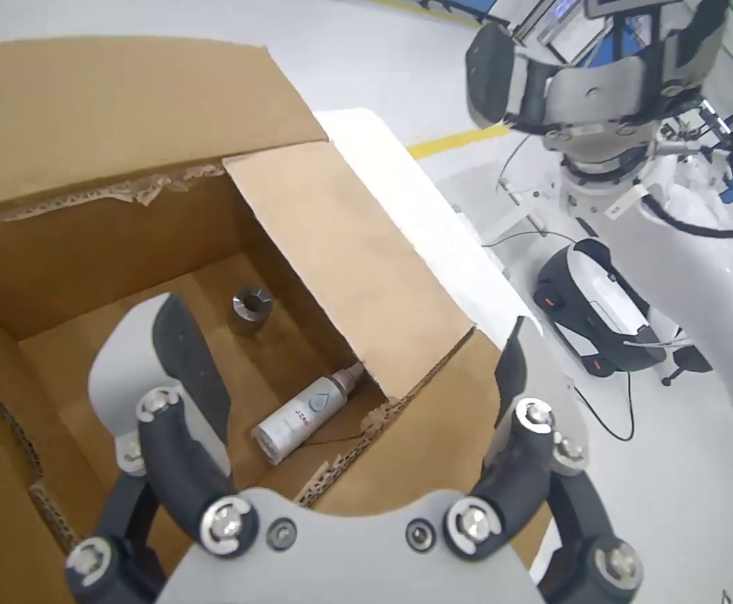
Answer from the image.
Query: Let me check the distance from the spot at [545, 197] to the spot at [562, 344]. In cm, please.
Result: 79.8 cm
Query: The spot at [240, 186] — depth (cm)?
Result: 24.9 cm
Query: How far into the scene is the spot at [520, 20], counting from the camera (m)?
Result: 4.470 m
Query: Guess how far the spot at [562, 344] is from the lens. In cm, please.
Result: 176.1 cm
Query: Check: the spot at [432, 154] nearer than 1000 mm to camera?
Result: no
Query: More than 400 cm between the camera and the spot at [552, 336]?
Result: no
